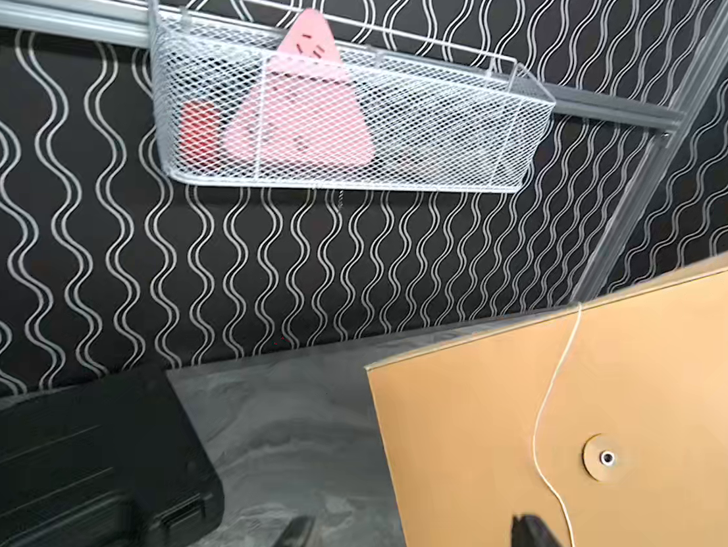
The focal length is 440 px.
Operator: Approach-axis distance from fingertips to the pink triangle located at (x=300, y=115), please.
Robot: 323 mm.
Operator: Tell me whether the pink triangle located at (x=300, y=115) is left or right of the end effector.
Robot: Left.
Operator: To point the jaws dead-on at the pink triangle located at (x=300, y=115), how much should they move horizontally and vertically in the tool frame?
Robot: 98 mm to the left, then 47 mm up.
